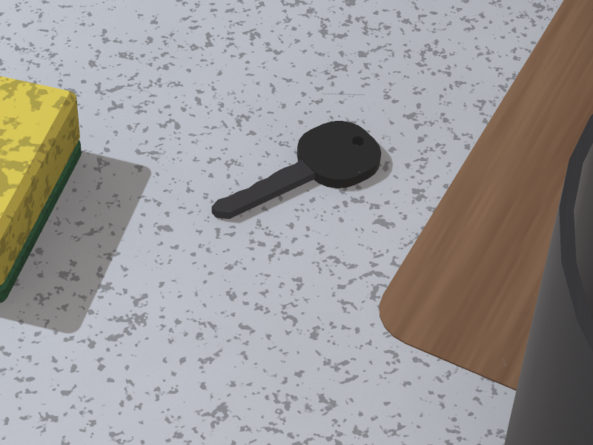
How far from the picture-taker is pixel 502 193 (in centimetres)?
42.6

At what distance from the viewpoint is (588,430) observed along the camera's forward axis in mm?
276

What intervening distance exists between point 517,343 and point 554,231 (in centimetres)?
9.8

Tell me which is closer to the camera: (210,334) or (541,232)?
(210,334)

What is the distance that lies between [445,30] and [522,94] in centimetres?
3.8

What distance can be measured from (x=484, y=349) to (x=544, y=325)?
88 mm

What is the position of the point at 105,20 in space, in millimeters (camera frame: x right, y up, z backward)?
(-63, 67, -472)

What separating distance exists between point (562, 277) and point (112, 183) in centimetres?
17.9

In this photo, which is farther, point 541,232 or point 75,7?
point 75,7

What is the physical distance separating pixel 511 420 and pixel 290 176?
11.3 cm

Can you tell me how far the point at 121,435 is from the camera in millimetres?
362

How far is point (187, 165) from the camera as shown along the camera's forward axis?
0.428 m

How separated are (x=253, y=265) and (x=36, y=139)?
2.76 inches

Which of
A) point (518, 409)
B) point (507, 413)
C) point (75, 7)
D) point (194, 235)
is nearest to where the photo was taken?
point (518, 409)

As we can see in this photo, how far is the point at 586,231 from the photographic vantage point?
0.344m

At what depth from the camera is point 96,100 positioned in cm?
44.6

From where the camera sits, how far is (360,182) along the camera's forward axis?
42.7 centimetres

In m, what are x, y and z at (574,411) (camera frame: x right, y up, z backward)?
(0.055, -0.037, -0.281)

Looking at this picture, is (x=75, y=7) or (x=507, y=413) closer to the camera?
(x=507, y=413)

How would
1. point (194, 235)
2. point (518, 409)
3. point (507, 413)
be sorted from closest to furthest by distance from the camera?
point (518, 409), point (507, 413), point (194, 235)

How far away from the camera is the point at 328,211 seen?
0.419 meters

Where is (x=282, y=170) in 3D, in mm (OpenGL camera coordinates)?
(-4, 15, -424)

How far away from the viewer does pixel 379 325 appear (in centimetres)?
39.0
